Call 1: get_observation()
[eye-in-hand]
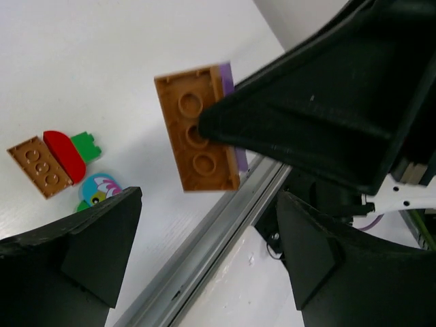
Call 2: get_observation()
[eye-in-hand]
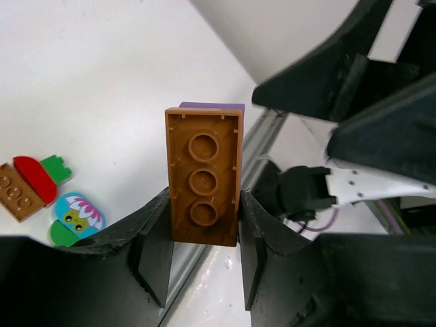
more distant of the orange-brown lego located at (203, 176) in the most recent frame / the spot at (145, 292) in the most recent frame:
orange-brown lego located at (203, 176) in the most recent frame
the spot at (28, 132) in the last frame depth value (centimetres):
33.2
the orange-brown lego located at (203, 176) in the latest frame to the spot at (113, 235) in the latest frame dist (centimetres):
5.0
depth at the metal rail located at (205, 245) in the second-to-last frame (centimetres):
40.0
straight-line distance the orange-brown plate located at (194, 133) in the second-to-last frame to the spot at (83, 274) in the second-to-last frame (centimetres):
7.9
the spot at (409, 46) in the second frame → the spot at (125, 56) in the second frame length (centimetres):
41.0
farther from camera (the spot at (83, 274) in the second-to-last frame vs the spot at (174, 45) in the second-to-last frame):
spot at (174, 45) in the second-to-last frame
